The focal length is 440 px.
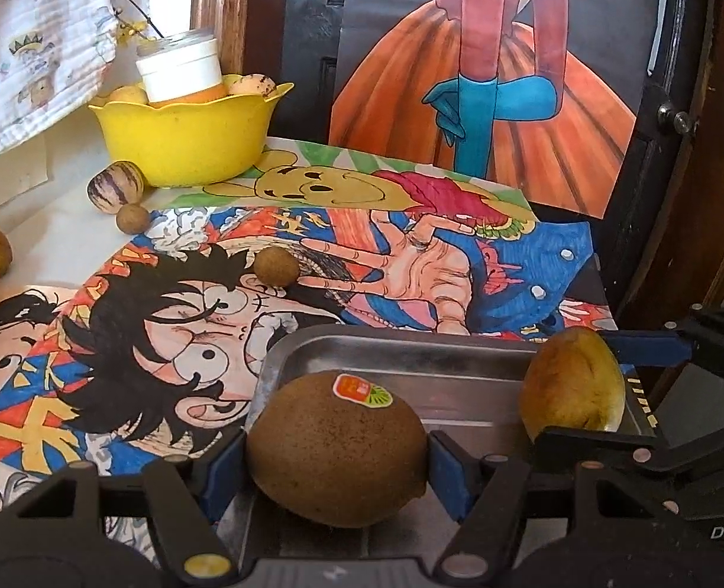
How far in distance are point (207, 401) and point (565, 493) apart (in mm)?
166

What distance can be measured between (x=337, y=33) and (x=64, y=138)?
0.496m

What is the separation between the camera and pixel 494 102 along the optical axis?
0.732m

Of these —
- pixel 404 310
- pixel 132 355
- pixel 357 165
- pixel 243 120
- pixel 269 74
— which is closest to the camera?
pixel 132 355

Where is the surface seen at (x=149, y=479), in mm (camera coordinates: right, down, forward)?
(-46, 39, 81)

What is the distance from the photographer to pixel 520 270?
31.6 centimetres

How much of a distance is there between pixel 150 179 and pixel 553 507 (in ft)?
1.389

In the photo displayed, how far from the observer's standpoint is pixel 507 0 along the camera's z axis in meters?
0.624

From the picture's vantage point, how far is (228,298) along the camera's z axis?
0.889 ft

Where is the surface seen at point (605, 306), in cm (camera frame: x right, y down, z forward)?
(18.6, 0.6, 29.9)

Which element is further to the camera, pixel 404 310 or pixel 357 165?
pixel 357 165

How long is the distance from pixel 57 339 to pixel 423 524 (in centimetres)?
22.1

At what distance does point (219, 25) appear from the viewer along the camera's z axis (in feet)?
1.544

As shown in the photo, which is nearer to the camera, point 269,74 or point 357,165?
point 357,165

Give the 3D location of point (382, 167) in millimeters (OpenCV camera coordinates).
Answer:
(27, -160, 538)

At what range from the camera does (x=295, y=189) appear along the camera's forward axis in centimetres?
45.5

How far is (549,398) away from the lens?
0.569 ft

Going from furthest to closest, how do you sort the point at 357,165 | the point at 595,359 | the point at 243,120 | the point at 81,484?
the point at 357,165 → the point at 243,120 → the point at 595,359 → the point at 81,484

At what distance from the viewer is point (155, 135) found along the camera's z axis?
1.153ft

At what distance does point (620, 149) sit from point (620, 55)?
0.651 feet

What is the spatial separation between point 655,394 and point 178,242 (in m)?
0.904

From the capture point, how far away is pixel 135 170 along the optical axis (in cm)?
36.2

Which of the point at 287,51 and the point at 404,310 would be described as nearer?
the point at 404,310
